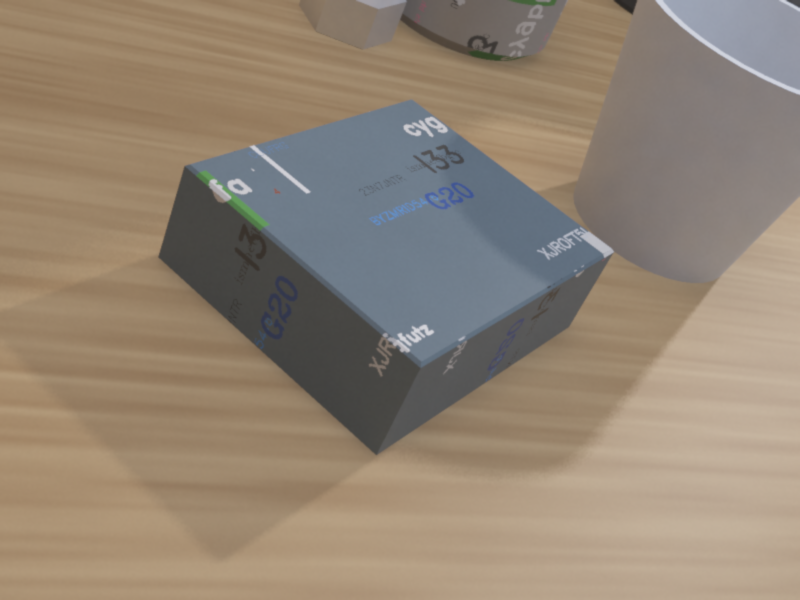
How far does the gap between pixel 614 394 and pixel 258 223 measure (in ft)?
0.367

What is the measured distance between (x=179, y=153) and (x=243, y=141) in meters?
0.024

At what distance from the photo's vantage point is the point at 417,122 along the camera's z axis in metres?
0.317

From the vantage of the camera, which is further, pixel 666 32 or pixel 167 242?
pixel 666 32

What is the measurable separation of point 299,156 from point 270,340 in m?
0.049

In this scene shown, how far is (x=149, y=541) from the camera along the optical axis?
21.5 centimetres

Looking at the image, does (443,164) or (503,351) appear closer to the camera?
(503,351)

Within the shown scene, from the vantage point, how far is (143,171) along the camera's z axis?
304 mm

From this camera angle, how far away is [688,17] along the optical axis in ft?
1.222

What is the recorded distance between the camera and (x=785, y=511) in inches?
11.47

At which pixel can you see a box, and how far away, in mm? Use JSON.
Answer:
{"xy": [380, 263], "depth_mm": 258}

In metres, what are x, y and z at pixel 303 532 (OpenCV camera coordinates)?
(-0.020, 0.048, 0.230)

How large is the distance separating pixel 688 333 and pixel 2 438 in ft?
0.675

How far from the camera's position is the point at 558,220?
0.303 metres

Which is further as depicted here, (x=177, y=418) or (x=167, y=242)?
(x=167, y=242)

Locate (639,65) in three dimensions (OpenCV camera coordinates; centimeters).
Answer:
(7.1, -7.0, 33.4)

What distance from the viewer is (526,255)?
0.284 metres

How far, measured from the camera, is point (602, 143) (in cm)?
35.6
